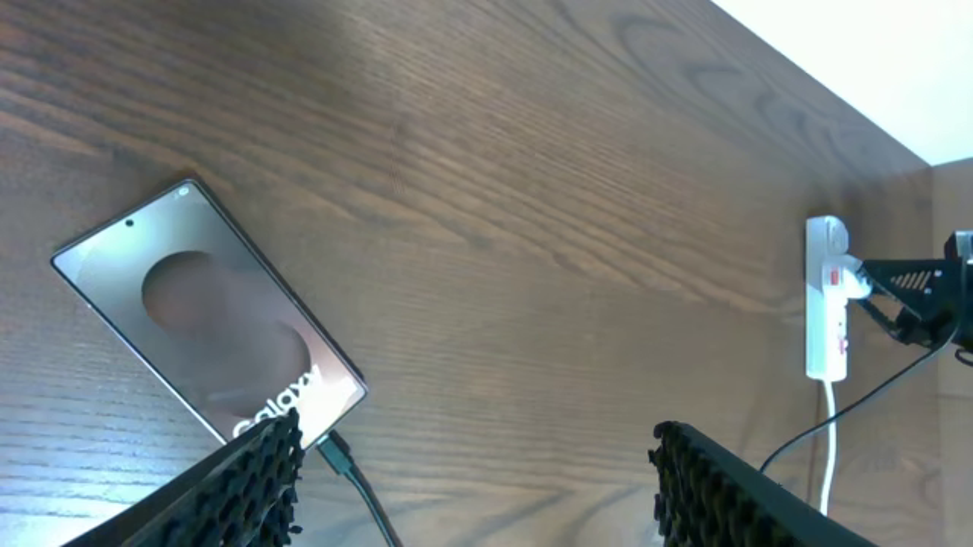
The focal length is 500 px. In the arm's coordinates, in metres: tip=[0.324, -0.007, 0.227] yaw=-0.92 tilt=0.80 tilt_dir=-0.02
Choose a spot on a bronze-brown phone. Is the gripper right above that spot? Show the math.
Bronze-brown phone: at (206, 310)
Where the gripper would land: (275, 374)
Gap right in the image: about -0.039 m
Gap up in the image: about 0.035 m
Image right, in the arm's axes = (cos(yaw), sin(yaw)) = (cos(-0.92), sin(-0.92)) = (0.606, -0.796)
Image up, in the arm's axes = (-sin(yaw), cos(yaw)) = (0.796, 0.606)
Move = gap right * image right + gap up * image up = -0.039 * (0.606, -0.796) + 0.035 * (0.796, 0.606) = (0.004, 0.052) m
Target = tip + move = (0.324, -0.007) + (0.004, 0.052) = (0.328, 0.045) m
Length of the move = sqrt(0.004^2 + 0.052^2) = 0.052 m
Lined up (within 0.02 m)? 0.052 >= 0.02, so no
